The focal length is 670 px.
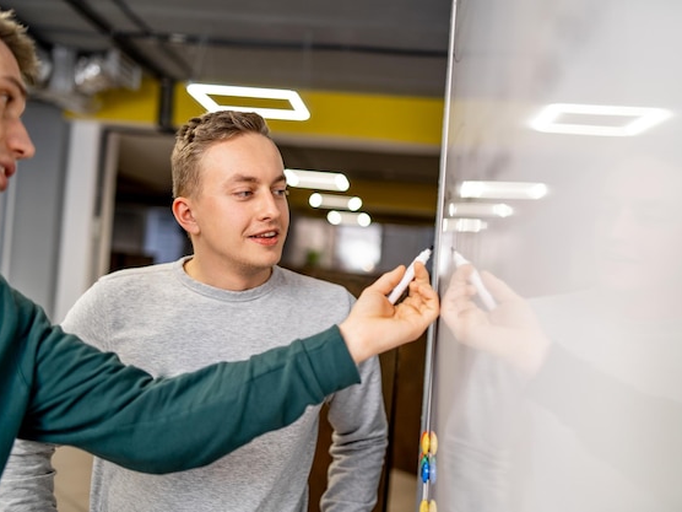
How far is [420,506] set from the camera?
4.06 ft

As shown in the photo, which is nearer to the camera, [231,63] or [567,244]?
[567,244]

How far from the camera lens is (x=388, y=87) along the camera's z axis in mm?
5647

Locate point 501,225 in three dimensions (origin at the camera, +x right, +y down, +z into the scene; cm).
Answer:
(14, -3, 59)

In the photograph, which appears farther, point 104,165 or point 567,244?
point 104,165

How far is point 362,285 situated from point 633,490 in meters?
2.73

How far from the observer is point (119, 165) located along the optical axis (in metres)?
8.78

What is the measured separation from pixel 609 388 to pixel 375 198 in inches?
399

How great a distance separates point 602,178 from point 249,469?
0.97 m

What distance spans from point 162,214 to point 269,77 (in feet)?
29.7

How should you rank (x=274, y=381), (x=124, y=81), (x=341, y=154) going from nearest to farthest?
(x=274, y=381), (x=124, y=81), (x=341, y=154)

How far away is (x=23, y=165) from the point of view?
5.65 meters

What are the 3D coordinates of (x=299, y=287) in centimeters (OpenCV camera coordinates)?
(-8, 6, 135)

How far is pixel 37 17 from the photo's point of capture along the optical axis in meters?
4.70

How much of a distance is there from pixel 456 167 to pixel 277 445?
0.59 metres

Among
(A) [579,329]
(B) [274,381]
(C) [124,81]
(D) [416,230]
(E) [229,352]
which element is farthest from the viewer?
(D) [416,230]

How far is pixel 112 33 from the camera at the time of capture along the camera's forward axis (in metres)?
4.73

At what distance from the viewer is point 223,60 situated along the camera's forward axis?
209 inches

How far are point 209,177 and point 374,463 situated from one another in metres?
0.66

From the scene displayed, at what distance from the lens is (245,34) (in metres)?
4.72

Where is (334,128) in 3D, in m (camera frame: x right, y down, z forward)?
(-0.06, -1.10, 5.78)

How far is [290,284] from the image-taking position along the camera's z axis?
1.35m
